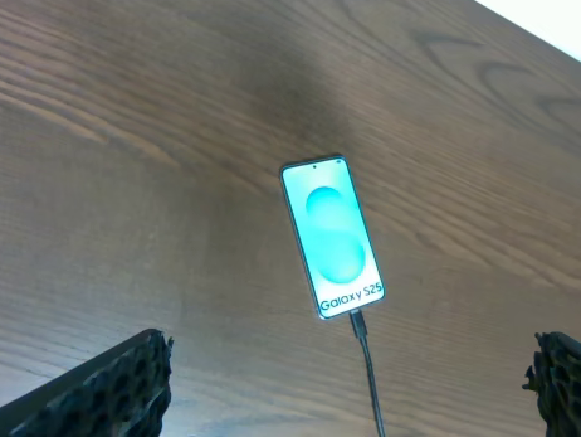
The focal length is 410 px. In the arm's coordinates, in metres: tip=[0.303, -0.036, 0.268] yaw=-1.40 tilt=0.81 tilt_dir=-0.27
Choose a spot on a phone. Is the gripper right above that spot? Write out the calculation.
Phone: at (336, 247)
Where the gripper would land: (215, 326)
Error right in the picture ≈ 0.102 m
Error up in the picture ≈ 0.073 m
Picture right, in the arm's axes = (cos(yaw), sin(yaw)) = (cos(-1.40), sin(-1.40)) = (0.170, -0.985)
Picture up, in the arm's axes = (-sin(yaw), cos(yaw)) = (0.985, 0.170)
Move = error right · picture right + error up · picture up = 0.102 · (0.170, -0.985) + 0.073 · (0.985, 0.170) = (0.089, -0.088) m
Goal = tip + move = (0.303, -0.036) + (0.089, -0.088) = (0.392, -0.124) m
Length of the move = √(0.089² + (-0.088)²) = 0.125 m
Lined up (within 0.02 m)? 0.125 ≥ 0.02, so no
